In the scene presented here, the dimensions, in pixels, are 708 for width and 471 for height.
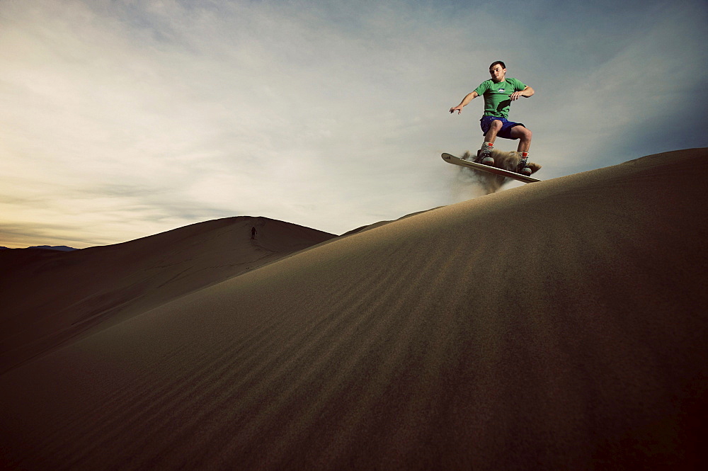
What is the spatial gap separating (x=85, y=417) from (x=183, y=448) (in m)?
1.19

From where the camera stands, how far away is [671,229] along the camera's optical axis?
174 cm

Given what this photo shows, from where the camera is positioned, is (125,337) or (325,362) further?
(125,337)

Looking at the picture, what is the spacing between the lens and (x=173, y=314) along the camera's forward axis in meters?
4.04

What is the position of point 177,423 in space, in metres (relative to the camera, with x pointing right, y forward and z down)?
(-0.92, 1.71, 0.97)

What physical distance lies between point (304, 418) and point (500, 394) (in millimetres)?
821

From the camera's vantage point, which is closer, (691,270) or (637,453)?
(637,453)

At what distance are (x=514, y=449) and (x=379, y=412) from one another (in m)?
0.50

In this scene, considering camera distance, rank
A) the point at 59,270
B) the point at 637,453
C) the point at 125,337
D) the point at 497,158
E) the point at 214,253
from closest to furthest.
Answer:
1. the point at 637,453
2. the point at 125,337
3. the point at 497,158
4. the point at 214,253
5. the point at 59,270

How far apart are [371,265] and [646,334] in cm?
198

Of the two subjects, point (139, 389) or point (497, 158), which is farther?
point (497, 158)

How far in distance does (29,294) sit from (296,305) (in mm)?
20612

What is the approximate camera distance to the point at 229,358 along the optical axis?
229 cm

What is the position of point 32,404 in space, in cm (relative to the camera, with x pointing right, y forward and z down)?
(-259, 267, 136)

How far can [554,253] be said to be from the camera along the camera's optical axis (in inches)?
76.9

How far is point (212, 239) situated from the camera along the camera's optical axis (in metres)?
19.1

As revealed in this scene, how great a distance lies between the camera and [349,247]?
165 inches

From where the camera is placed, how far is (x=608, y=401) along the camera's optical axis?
1.04 m

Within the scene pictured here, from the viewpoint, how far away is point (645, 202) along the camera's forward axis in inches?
85.1

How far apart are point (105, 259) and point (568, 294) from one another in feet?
82.2

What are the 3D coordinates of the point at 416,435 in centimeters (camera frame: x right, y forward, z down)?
(22, 117, 71)

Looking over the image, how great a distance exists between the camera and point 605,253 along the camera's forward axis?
1768mm

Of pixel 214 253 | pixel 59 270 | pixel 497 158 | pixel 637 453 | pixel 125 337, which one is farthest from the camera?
pixel 59 270
